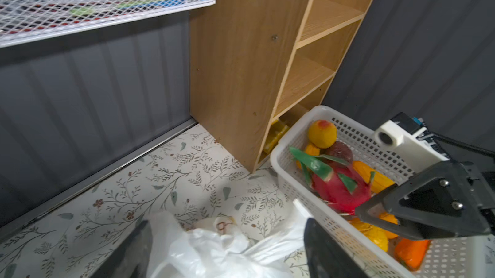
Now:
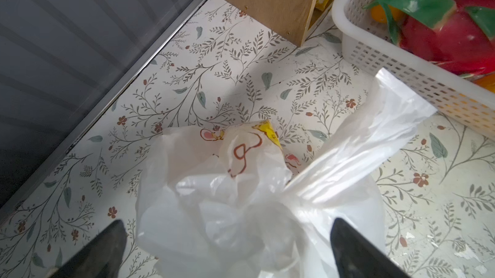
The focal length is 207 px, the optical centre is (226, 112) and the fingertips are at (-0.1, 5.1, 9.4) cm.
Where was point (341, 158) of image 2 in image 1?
[274, 242]
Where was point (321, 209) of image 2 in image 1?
[262, 266]
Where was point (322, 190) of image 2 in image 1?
[264, 258]
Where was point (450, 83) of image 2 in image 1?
[335, 219]
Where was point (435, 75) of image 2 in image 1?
[327, 211]
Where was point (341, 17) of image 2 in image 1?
[275, 162]
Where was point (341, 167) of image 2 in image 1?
[274, 247]
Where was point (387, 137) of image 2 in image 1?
[297, 237]
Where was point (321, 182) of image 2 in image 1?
[263, 253]
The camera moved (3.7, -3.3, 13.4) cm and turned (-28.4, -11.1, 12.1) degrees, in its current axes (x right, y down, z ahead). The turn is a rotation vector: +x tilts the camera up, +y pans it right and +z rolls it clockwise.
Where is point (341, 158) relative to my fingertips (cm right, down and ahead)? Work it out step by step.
Same point in image 1: (274, 242)
Lens distortion: small, but non-square pixels can throw off triangulation
Depth by eye ≈ 14.6 cm
Right of the camera ≈ 8.1 cm
Down from the camera ≈ 3.0 cm
Offset = (right, down, depth) - fingertips = (8.1, 3.0, 14.6) - (-0.1, 5.1, 9.4) = (8.2, -2.1, 5.2) cm
Between the fingers? no
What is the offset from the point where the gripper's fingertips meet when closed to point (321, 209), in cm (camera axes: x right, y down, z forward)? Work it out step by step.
Same point in image 1: (262, 266)
Lens distortion: small, but non-square pixels can throw off triangulation
Depth by eye ≈ 13.9 cm
Right of the camera ≈ 6.4 cm
Down from the camera ≈ 6.1 cm
Offset = (right, down, depth) - fingertips = (6.4, 6.1, 13.9) - (-0.1, 5.1, 9.4) = (6.5, 1.0, 4.5) cm
Between the fingers? no
